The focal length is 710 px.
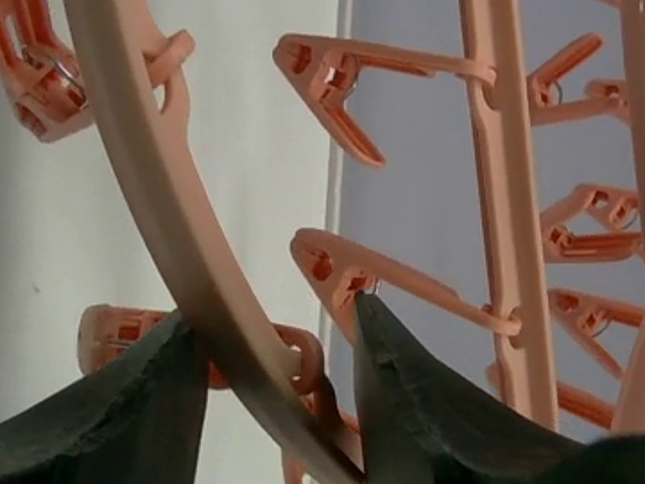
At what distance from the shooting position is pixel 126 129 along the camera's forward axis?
10.8cm

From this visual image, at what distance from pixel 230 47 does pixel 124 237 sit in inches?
7.22

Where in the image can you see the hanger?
(122, 74)

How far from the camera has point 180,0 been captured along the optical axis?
53.1cm

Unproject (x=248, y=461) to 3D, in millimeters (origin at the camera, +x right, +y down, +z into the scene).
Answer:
(-61, 179, 583)

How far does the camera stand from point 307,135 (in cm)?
64.2

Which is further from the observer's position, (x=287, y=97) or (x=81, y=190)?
(x=287, y=97)

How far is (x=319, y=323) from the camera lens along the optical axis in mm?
654

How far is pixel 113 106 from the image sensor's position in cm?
10.6

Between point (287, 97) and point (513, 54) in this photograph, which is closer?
point (513, 54)

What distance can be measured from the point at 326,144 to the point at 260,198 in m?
0.102

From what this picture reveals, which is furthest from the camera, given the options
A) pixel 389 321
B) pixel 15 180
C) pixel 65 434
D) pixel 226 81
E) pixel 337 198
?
pixel 337 198

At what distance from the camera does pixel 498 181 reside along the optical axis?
0.169m

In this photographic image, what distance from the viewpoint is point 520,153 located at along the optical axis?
0.166m

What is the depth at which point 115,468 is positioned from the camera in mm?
77

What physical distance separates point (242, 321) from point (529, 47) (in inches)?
20.73

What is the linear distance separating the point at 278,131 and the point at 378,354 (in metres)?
0.519

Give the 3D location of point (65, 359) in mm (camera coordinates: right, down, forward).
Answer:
(-168, 77, 460)
